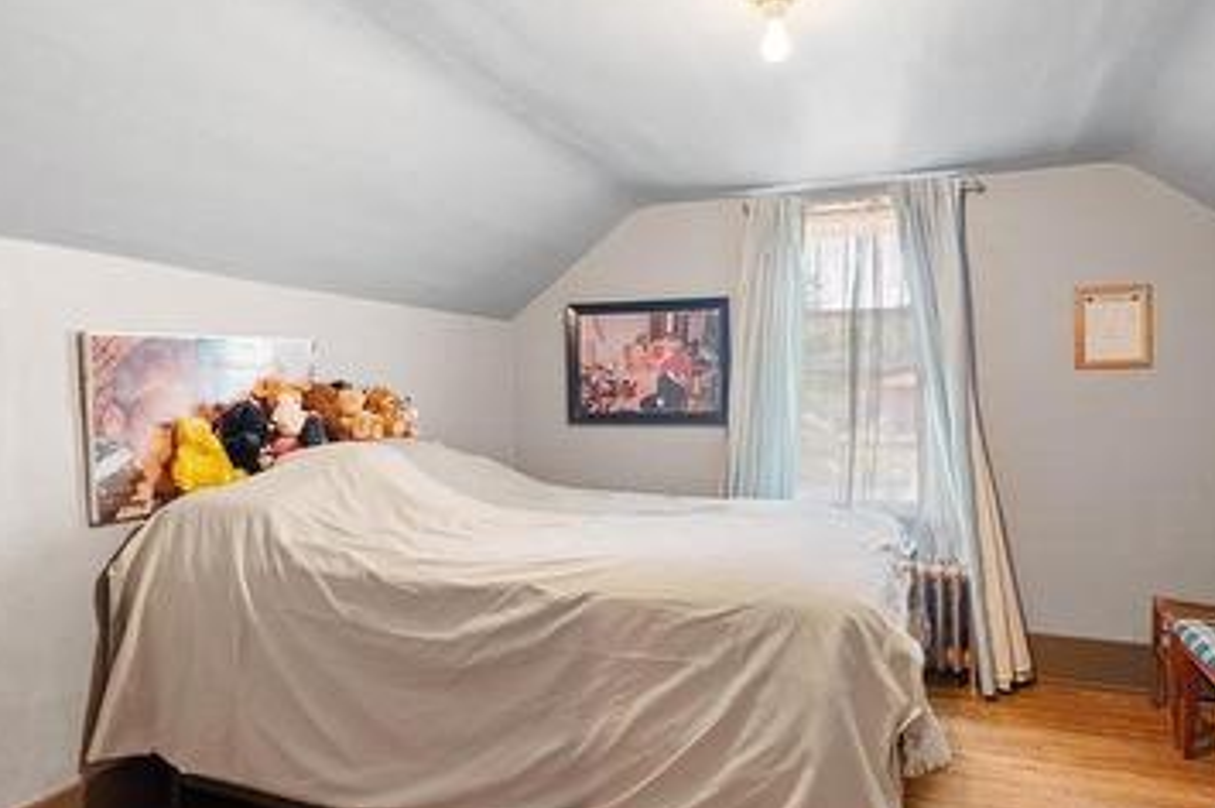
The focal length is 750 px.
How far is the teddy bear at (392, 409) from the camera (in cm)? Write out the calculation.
Edges: (385, 386), (385, 439)
Actual size: about 21.6 cm
Apparent size = 439 - 386 = 53 px
Distance = focal length * actual size / apparent size = 750 * 21.6 / 53 = 305.7 cm
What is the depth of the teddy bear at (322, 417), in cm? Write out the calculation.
Edges: (323, 381), (322, 444)
Actual size: about 23.5 cm
Apparent size = sqrt((323 - 322)^2 + (444 - 381)^2) = 63 px
Distance = focal length * actual size / apparent size = 750 * 23.5 / 63 = 279.8 cm
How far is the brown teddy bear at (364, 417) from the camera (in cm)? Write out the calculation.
Edges: (356, 387), (356, 440)
Actual size: about 20.4 cm
Apparent size = 440 - 387 = 53 px
Distance = focal length * actual size / apparent size = 750 * 20.4 / 53 = 288.7 cm
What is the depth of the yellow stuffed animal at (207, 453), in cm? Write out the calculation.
Edges: (198, 413), (198, 491)
Actual size: about 24.7 cm
Apparent size = 491 - 413 = 78 px
Distance = focal length * actual size / apparent size = 750 * 24.7 / 78 = 237.5 cm
